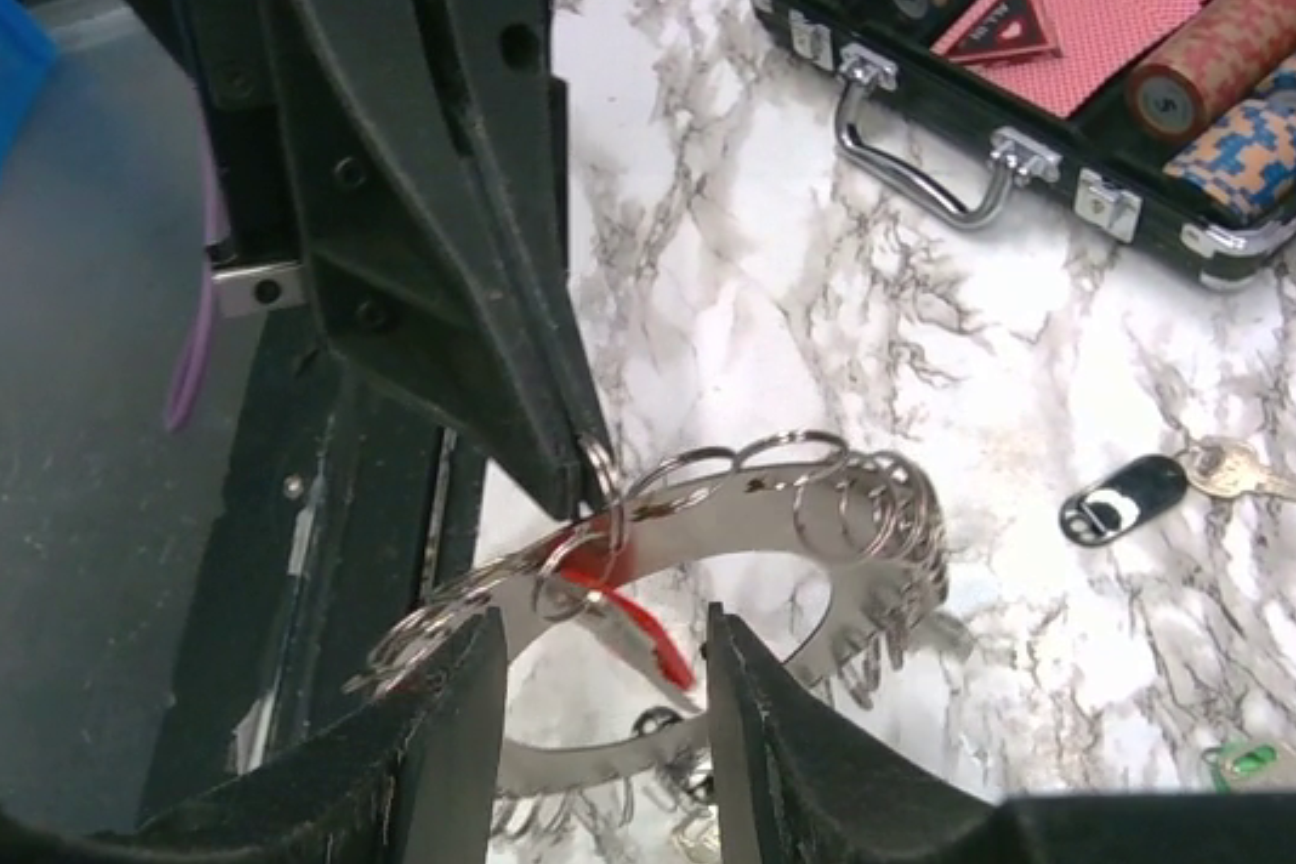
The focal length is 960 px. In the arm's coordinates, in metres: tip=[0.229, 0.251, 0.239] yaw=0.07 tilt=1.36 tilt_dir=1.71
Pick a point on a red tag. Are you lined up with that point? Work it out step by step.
Red tag: at (1013, 30)
Where the gripper would land, going straight down: (809, 842)
Error right in the picture ≈ 0.131 m
Error up in the picture ≈ 0.352 m
Picture right, in the arm's axes = (cos(yaw), sin(yaw)) = (cos(0.07), sin(0.07)) = (0.998, 0.070)
Picture up, in the arm's axes = (-sin(yaw), cos(yaw)) = (-0.070, 0.998)
Move = error right * picture right + error up * picture up = 0.131 * (0.998, 0.070) + 0.352 * (-0.070, 0.998) = (0.106, 0.360) m
Target = tip + move = (0.229, 0.251) + (0.106, 0.360) = (0.335, 0.611) m
Length of the move = sqrt(0.106^2 + 0.360^2) = 0.375 m
Lined up (within 0.02 m)? 0.375 >= 0.02, so no
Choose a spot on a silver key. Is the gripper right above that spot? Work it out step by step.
Silver key: at (1224, 469)
Where the gripper would land, going straight down: (809, 842)
Error right in the picture ≈ 0.166 m
Error up in the picture ≈ 0.124 m
Picture right, in the arm's axes = (cos(yaw), sin(yaw)) = (cos(0.07), sin(0.07)) = (0.998, 0.070)
Picture up, in the arm's axes = (-sin(yaw), cos(yaw)) = (-0.070, 0.998)
Move = error right * picture right + error up * picture up = 0.166 * (0.998, 0.070) + 0.124 * (-0.070, 0.998) = (0.157, 0.135) m
Target = tip + move = (0.229, 0.251) + (0.157, 0.135) = (0.386, 0.386) m
Length of the move = sqrt(0.157^2 + 0.135^2) = 0.207 m
Lined up (within 0.02 m)? 0.207 >= 0.02, so no
